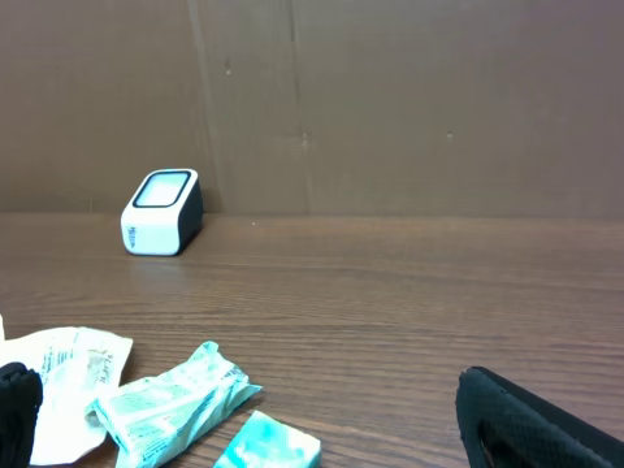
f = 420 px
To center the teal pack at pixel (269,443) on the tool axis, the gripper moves 8mm right and 159mm down.
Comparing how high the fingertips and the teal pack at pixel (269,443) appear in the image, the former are higher.
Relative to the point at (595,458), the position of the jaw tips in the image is higher.
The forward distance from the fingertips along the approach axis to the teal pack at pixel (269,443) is 113mm.
